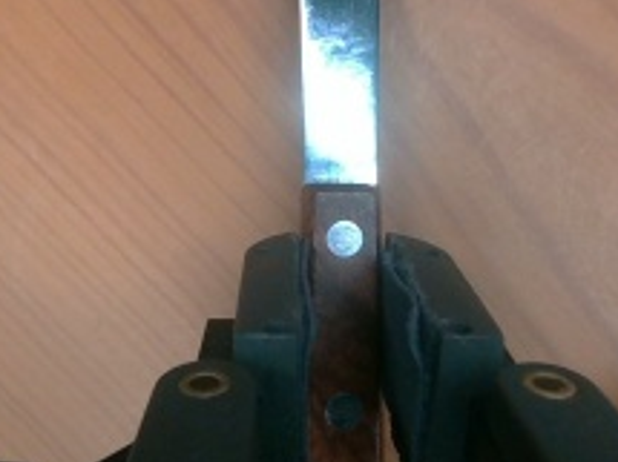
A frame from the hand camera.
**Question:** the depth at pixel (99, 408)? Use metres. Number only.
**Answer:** 0.121

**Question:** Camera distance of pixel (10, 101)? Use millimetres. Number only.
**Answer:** 128

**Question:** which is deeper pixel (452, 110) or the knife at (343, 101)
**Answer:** pixel (452, 110)

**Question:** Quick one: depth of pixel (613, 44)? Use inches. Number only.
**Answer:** 5.1

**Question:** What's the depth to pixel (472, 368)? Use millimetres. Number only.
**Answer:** 74

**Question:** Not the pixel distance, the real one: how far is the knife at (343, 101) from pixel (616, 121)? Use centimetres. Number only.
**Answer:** 6.6

